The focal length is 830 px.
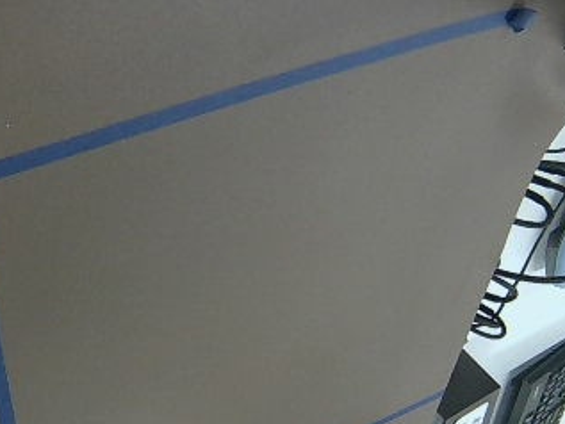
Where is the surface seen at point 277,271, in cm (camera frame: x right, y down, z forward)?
(-0.4, 3.7, 51.8)

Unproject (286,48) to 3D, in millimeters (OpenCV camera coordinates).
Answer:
(1, -79, 407)

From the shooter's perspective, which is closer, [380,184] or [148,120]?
[148,120]

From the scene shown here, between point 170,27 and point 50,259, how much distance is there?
0.421 feet

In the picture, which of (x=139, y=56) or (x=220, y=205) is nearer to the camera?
(x=139, y=56)

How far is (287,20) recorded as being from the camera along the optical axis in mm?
397

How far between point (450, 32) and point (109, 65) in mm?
207

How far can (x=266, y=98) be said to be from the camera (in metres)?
0.419

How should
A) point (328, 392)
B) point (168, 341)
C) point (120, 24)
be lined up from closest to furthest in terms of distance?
point (120, 24), point (168, 341), point (328, 392)

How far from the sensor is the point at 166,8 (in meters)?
0.351

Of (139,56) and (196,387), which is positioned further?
(196,387)

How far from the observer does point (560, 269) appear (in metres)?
0.961

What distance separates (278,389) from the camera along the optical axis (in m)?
0.612

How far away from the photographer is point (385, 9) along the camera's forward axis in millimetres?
430

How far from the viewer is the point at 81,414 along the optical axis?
19.31 inches

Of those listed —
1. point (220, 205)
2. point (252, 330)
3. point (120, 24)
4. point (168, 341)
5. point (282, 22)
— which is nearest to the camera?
point (120, 24)

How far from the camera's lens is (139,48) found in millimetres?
356

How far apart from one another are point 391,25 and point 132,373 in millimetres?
249

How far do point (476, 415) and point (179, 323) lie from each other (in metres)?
0.605

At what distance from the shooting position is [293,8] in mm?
393

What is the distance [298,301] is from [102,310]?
153 millimetres

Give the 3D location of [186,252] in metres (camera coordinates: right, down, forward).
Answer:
(-0.053, 0.022, 0.456)

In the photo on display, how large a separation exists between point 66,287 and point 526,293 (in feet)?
2.349
